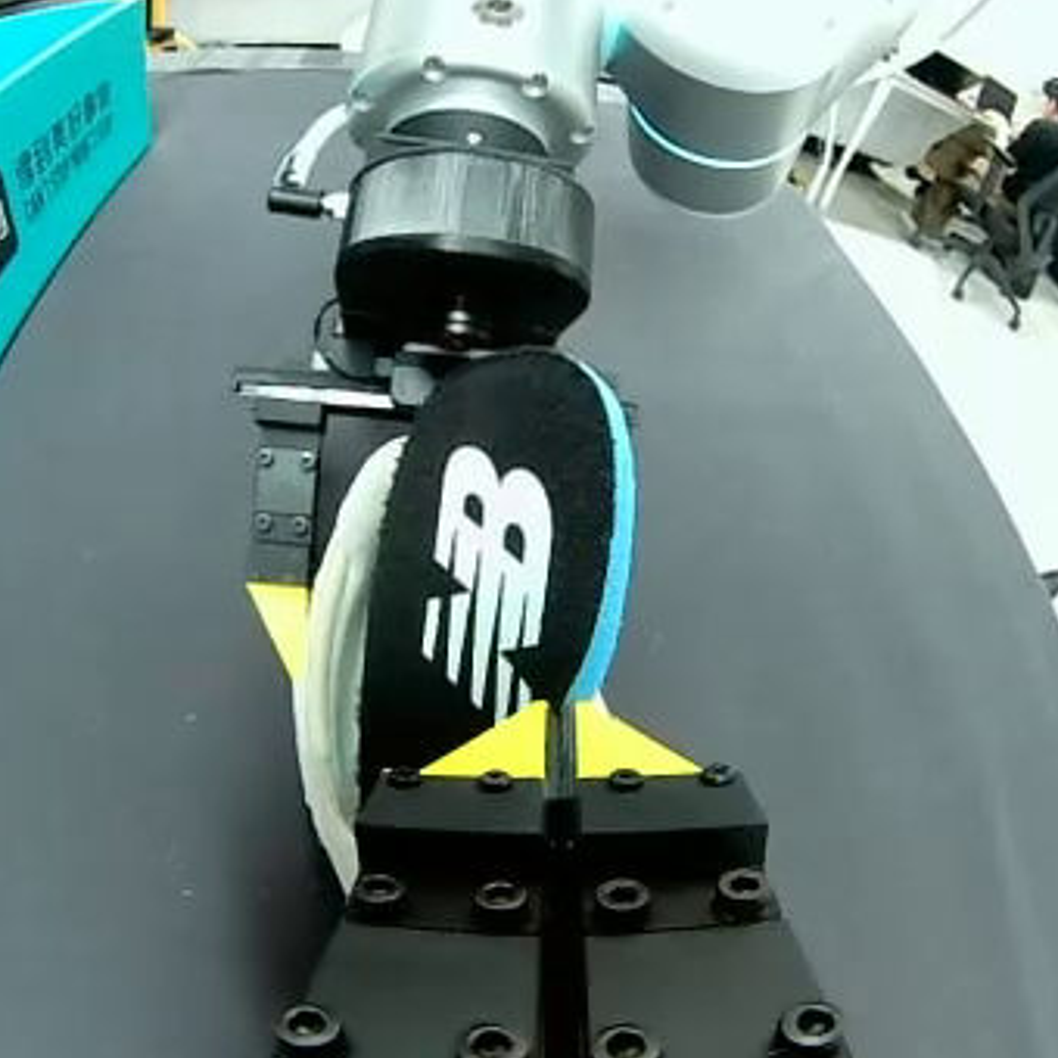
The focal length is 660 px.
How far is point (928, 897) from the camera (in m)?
0.21
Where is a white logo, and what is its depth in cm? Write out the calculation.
Pixel: (496, 530)
Endpoints: (473, 698), (502, 476)
Apparent size = √((502 - 473)² + (698 - 476)²) = 224 px
Physical size ≈ 4.4 cm
Distance from the camera = focal length × physical size / apparent size = 660 × 4.4 / 224 = 13.0 cm
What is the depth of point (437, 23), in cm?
18.7
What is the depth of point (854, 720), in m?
0.27
